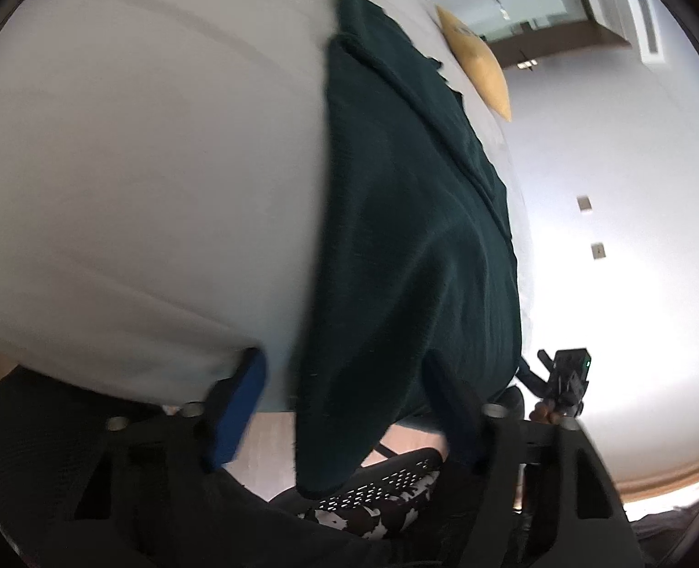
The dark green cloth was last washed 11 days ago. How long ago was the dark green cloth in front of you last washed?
The dark green cloth was last washed 11 days ago.
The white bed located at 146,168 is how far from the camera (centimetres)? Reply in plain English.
Somewhere near 7.0 centimeters.
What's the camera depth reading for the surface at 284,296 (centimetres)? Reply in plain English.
Its depth is about 11.6 centimeters.
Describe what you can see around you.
A dark green cloth is laid out along a large surface covered in pale fabric, with one end hanging over the edge. There is a white wall on the right, and a patterned black item lies low down near the floor. Dark gripper fingers show at the bottom of the view.
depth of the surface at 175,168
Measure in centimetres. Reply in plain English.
Maybe 7.9 centimeters.
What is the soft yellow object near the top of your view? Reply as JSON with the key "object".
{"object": "pillow"}
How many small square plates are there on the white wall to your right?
Two square plates
